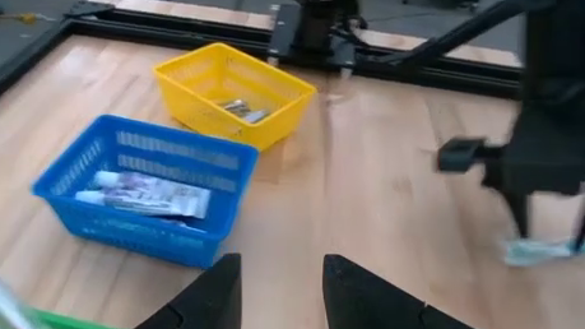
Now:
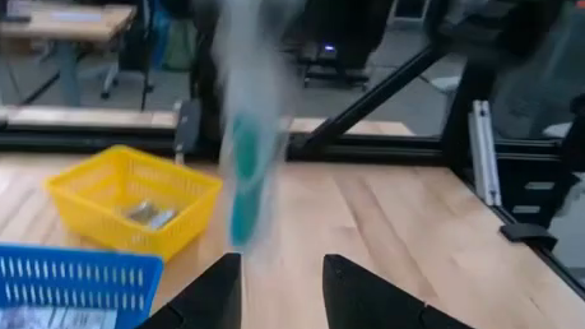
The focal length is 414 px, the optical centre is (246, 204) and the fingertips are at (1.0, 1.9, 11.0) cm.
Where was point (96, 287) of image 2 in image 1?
[195, 166]
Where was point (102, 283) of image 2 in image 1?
[202, 164]
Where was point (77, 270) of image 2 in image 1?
[181, 150]
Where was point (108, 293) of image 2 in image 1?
[206, 174]
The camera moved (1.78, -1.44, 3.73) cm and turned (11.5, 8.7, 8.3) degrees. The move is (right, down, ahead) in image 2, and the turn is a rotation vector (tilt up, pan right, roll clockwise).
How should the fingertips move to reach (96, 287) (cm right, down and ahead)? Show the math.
In image 1: (195, 166)
Lens distortion: small
Without the rotation = (195, 166) rotated by (-11.5, -8.7, -8.3) degrees = (130, 262)
Parallax in x = 130 − 96 = 34 px
Pixels from centre = 130 − 246 = -116 px
Depth = (focal length × move right − pixels from centre × move ahead) ÷ parallax = (414 × 1.78 − (-116) × 3.73) ÷ 34 = (736.92 − (-432.68)) ÷ 34 = 1169.6 ÷ 34 = 34.4 cm
Right of the camera ≈ -12.6 cm
Down from the camera ≈ 7.0 cm
Offset = (right, down, depth) − fingertips = (-12.6, 7.0, 34.4) − (1.0, 1.9, 11.0) = (-13.6, 5.1, 23.4) cm
Between the fingers? no
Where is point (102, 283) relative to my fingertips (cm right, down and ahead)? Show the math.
In image 1: (202, 164)
Lens distortion: small
Without the rotation = (202, 164) rotated by (-11.5, -8.7, -8.3) degrees = (137, 259)
Parallax in x = 137 − 102 = 35 px
Pixels from centre = 137 − 246 = -109 px
Depth = (focal length × move right − pixels from centre × move ahead) ÷ parallax = (414 × 1.78 − (-109) × 3.73) ÷ 35 = (736.92 − (-406.57)) ÷ 35 = 1143.49 ÷ 35 = 32.7 cm
Right of the camera = (x − centre x) × depth ÷ focal length = (102 − 246) × 32.7 ÷ 414 = -11.4 cm
Down from the camera = (y − centre y) × depth ÷ focal length = (283 − 204) × 32.7 ÷ 414 = 6.2 cm
Offset = (right, down, depth) − fingertips = (-11.4, 6.2, 32.7) − (1.0, 1.9, 11.0) = (-12.4, 4.3, 21.7) cm
Between the fingers? no
